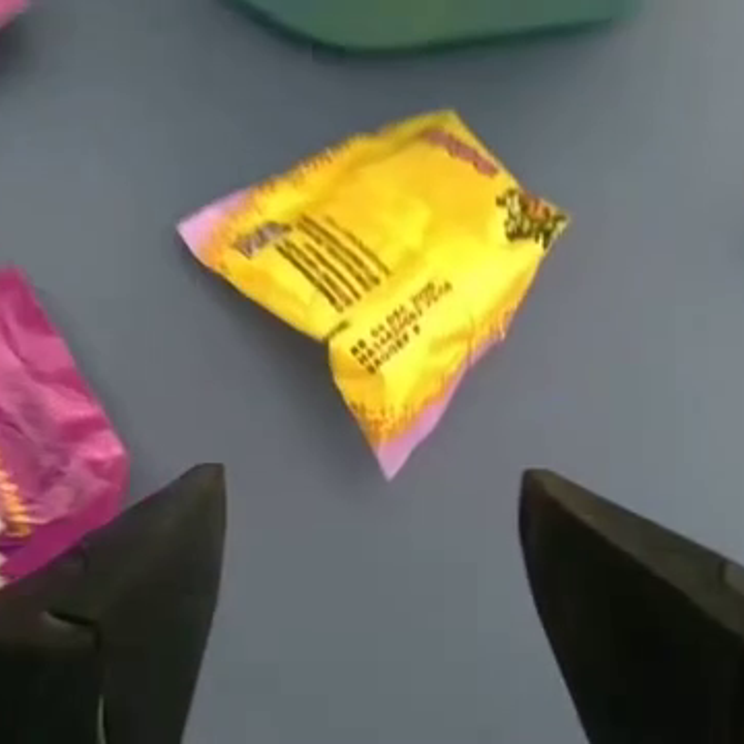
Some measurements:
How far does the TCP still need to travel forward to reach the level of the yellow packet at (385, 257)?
About 4.5 centimeters
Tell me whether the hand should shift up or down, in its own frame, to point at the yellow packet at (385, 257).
Up
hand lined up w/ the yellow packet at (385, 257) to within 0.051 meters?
Yes
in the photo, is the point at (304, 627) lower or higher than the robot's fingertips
Lower
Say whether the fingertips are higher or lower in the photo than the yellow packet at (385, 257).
Lower
